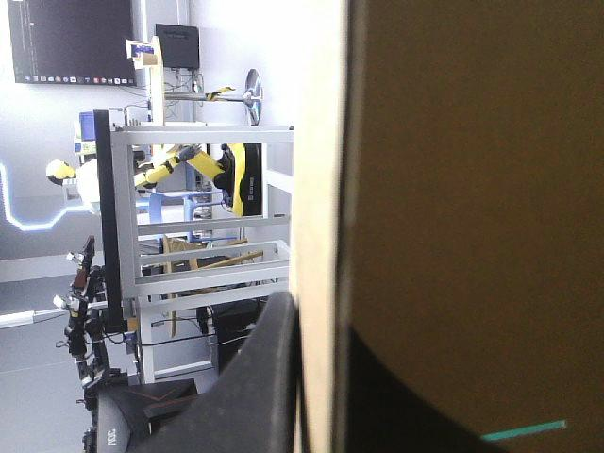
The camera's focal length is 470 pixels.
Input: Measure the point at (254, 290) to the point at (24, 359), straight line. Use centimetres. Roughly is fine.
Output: Around 258cm.
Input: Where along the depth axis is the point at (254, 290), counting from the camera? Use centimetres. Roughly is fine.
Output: Around 208cm.
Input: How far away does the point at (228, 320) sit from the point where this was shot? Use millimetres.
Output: Around 2339mm.
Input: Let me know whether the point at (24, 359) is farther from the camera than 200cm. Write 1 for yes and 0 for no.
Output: 1
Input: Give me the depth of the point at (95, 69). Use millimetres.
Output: Around 5128mm.
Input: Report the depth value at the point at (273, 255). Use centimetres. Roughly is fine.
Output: Around 300cm.
